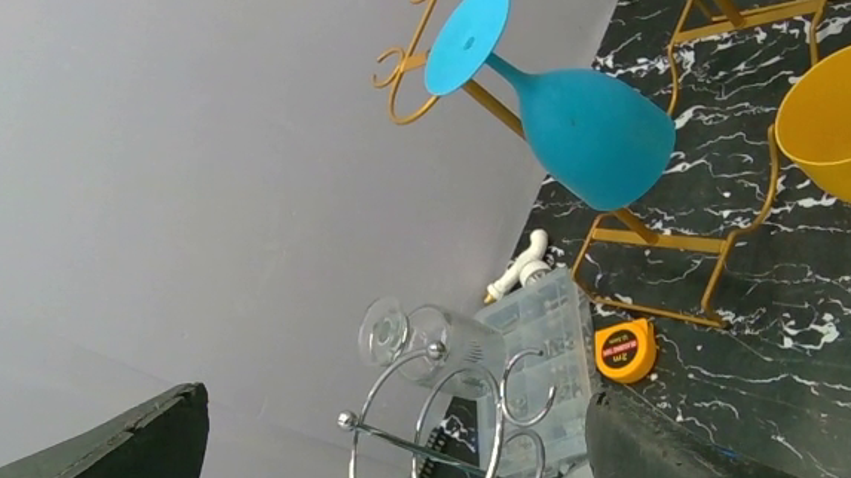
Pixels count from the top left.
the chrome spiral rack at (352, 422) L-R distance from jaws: left by 3 centimetres
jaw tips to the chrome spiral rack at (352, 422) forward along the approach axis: 13 centimetres
